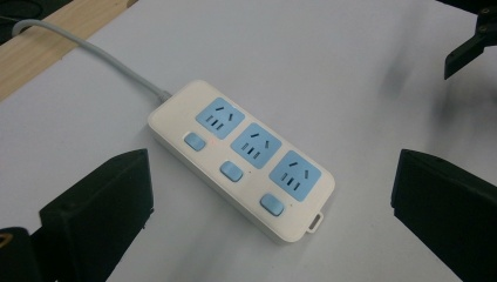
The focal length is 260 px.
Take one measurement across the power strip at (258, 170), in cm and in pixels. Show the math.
Actual size ≈ 17.5 cm
Endpoints: (172, 96), (319, 222)
Size in the image = √((319 − 172)² + (222 − 96)²) = 194 px
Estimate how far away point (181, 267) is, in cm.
20.1
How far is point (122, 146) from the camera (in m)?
0.242
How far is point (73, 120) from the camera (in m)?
0.250
